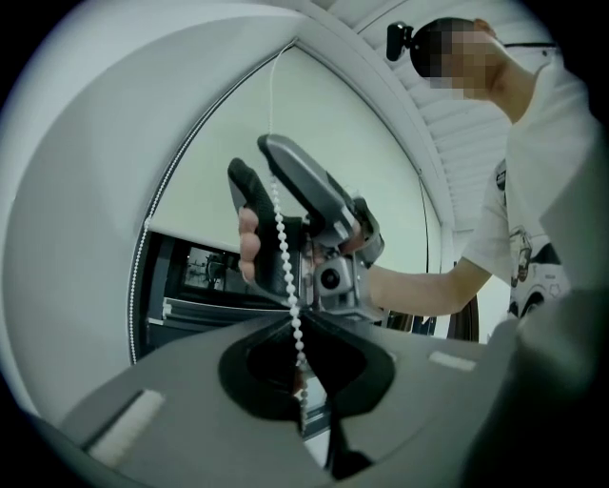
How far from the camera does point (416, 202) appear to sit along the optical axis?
0.970 meters

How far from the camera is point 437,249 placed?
4.677ft

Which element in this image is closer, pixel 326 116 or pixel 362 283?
pixel 362 283

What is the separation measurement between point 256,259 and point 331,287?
0.219 feet

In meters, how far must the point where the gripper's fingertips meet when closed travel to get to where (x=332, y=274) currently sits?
0.033

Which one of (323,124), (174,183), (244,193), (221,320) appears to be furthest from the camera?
(323,124)

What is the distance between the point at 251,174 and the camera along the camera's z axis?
11.3 cm

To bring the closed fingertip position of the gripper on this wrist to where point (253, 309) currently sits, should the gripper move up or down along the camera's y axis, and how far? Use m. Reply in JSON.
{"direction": "down", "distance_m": 0.105}

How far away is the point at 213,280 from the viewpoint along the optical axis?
28.0cm

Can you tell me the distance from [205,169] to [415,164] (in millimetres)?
1743

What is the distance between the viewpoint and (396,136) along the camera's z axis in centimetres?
93.1

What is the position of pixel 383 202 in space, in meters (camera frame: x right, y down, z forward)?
(0.363, -0.181, 0.582)

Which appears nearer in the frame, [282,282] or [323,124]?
[282,282]

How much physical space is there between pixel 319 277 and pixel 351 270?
0.029 metres

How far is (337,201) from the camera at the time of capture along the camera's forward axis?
0.116 meters

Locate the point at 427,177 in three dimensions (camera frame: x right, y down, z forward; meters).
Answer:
(1.443, -0.753, 1.267)

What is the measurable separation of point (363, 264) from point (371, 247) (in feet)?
0.059

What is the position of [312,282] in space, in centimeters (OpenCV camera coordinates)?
(0.9, 3.7, 13.1)

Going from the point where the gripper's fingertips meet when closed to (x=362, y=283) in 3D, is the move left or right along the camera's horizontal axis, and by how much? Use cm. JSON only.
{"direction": "right", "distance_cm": 4.2}

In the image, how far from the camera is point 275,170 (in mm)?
96

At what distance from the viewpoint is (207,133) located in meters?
0.215

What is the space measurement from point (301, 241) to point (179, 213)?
20.6 centimetres

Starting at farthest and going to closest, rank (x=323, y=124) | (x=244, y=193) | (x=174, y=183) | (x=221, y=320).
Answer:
(x=323, y=124), (x=221, y=320), (x=174, y=183), (x=244, y=193)

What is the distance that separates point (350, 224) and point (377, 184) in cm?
57.6

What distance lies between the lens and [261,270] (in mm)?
113

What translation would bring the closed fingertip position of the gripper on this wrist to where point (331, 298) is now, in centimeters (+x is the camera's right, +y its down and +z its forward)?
(1.6, -0.6, 0.6)

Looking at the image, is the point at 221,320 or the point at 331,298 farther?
the point at 221,320
